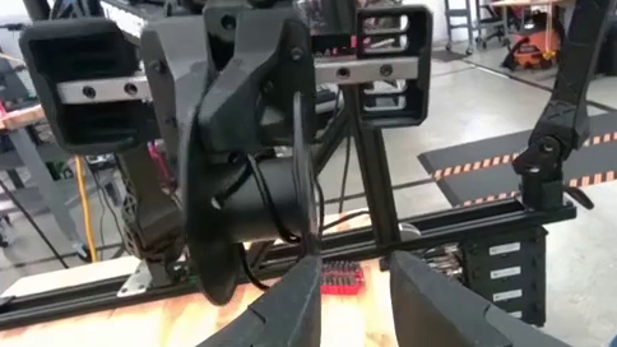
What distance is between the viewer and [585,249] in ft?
5.330

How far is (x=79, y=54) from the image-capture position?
0.654 ft

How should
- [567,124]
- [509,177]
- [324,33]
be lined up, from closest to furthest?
[324,33] < [567,124] < [509,177]

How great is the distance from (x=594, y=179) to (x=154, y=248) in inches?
90.64

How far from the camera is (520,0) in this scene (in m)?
4.265

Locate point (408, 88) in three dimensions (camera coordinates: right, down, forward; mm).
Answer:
(50, -42, 205)

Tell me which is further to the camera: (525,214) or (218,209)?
(525,214)

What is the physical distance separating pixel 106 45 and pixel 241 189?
12.2 centimetres

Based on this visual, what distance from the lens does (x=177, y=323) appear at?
589 mm

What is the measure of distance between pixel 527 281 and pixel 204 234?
0.632 m

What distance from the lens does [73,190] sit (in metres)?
2.981

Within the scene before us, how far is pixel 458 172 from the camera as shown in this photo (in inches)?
100.39

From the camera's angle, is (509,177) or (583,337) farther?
(509,177)

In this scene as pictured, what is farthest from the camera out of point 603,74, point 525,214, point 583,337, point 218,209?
point 603,74

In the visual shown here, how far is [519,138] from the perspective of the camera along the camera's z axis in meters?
2.863

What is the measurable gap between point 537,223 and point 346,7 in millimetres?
408

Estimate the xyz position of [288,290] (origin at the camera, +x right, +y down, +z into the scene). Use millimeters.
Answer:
(-4, 23, 79)

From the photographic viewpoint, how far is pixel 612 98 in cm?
316.4

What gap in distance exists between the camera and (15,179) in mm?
3273

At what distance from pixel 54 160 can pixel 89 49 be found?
3076 mm

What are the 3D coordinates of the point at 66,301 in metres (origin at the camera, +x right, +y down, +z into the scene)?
(-0.415, 0.221, 0.707)

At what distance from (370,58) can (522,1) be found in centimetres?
488.4

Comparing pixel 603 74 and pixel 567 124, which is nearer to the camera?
pixel 567 124
